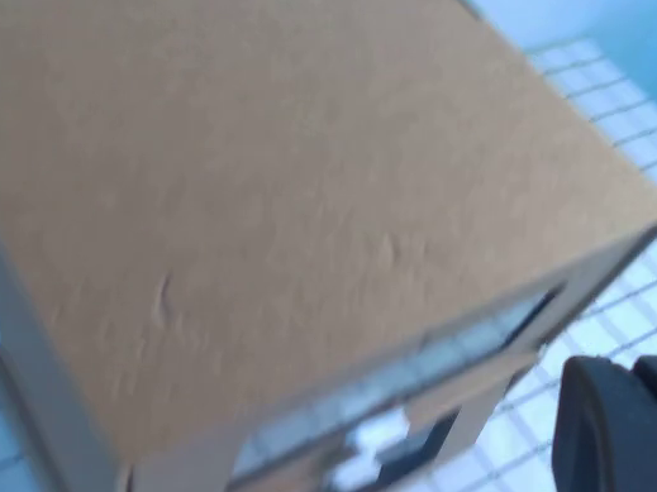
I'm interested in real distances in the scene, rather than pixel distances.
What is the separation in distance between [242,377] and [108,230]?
7.6 cm

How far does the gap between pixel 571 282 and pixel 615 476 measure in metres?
0.28

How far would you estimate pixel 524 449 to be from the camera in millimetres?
567

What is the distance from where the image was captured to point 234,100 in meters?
0.34

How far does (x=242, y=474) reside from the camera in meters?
0.33

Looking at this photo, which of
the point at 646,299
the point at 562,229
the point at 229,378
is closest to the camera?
the point at 229,378

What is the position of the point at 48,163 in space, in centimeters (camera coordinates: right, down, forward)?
(-10.8, -3.2, 29.7)

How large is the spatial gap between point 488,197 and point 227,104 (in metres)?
0.12

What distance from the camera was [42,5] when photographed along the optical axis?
1.133ft

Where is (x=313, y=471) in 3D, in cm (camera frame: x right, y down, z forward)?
(-0.7, 11.0, 37.5)

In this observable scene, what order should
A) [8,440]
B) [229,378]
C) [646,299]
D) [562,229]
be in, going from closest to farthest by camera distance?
[229,378] < [562,229] < [8,440] < [646,299]

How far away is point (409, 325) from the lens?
0.950ft

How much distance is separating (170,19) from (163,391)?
187 millimetres

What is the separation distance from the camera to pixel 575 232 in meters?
0.33

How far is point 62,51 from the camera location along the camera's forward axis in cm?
33.2

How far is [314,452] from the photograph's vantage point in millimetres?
361

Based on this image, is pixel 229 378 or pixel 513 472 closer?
pixel 229 378

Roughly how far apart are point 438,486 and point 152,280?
0.34 metres

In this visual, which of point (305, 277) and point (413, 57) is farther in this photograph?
point (413, 57)

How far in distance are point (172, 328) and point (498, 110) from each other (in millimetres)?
195

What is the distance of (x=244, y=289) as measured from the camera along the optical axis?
0.928 ft

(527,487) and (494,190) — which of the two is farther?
(527,487)

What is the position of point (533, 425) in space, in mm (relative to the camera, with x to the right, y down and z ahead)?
(155, 136, 581)
